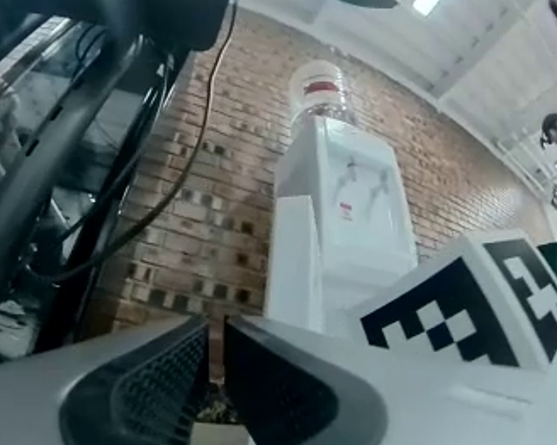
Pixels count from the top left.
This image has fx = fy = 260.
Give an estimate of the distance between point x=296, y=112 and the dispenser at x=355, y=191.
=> Approx. 40.8cm.
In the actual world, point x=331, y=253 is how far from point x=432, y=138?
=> Approx. 207.9cm.
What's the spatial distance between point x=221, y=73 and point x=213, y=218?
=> Approx. 80.8cm.
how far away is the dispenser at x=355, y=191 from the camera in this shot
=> Approx. 68.1cm.
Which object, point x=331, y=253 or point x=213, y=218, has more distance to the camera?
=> Point x=213, y=218.
